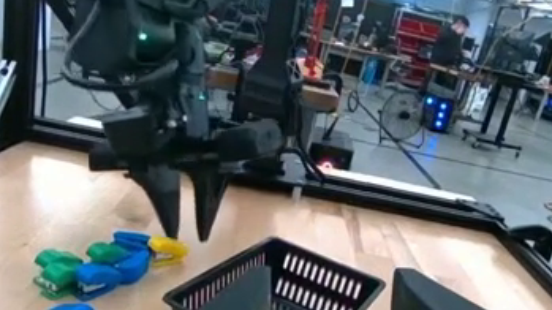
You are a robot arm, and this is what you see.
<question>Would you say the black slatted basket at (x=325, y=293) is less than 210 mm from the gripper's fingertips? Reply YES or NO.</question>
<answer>NO</answer>
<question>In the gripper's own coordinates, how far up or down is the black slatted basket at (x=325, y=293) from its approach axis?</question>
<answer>down by 175 mm</answer>
